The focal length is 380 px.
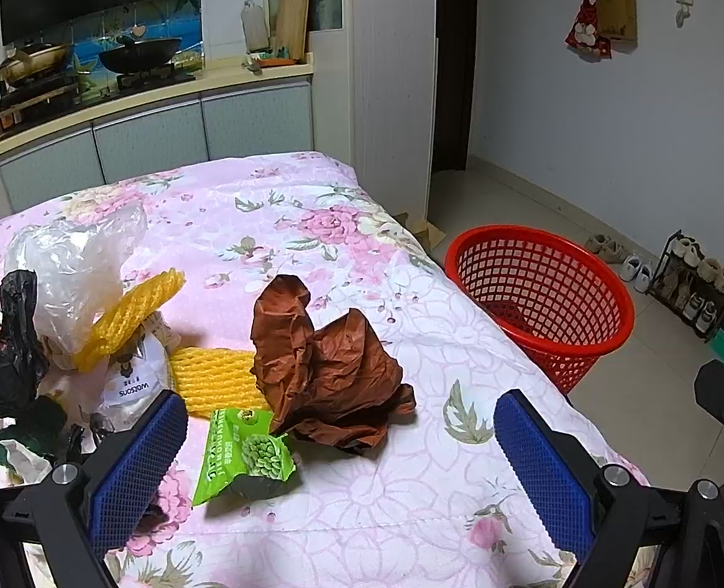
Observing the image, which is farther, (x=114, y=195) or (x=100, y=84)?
(x=100, y=84)

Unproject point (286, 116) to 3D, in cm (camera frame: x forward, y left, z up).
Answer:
(119.0, 25.2, 60.6)

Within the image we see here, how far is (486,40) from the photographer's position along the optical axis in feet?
6.306

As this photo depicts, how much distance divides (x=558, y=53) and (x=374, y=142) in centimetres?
140.1

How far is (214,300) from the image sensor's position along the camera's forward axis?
0.956 feet

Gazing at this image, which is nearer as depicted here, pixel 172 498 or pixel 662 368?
pixel 172 498

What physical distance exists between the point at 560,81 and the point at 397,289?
6.799 ft

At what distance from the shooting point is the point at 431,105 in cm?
113.8

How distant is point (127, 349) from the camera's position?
188 mm

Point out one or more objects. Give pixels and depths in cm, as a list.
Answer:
- green packet [246,455]: 16.1 cm
- floral quilt [401,529]: 15.5 cm

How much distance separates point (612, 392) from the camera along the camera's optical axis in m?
1.025

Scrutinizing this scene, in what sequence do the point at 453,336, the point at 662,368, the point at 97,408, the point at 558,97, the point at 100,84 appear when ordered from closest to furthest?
the point at 97,408 < the point at 453,336 < the point at 662,368 < the point at 100,84 < the point at 558,97

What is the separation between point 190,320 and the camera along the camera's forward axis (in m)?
0.272

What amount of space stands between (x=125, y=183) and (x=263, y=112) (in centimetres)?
79.3

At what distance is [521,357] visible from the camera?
9.64 inches

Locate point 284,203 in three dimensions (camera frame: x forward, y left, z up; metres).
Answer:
(0.424, 0.087, 0.103)

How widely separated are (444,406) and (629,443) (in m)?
1.068

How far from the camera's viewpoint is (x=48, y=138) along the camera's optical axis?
80.4 centimetres
